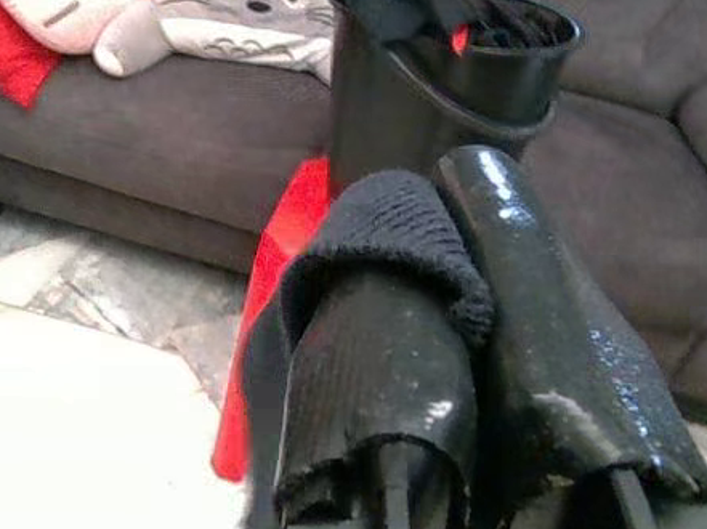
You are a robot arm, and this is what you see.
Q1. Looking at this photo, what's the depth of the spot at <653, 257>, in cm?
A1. Depth: 102.3 centimetres.

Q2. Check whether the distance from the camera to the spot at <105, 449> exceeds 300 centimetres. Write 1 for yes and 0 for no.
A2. 0

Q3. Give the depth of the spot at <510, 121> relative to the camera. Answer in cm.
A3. Estimated at 70.4 centimetres.

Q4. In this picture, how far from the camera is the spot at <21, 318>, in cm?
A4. Somewhere near 122.6 centimetres.

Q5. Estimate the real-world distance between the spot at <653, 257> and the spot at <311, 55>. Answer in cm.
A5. The distance is about 68.2 centimetres.

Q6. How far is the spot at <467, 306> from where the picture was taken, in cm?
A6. It's 6.2 centimetres away.

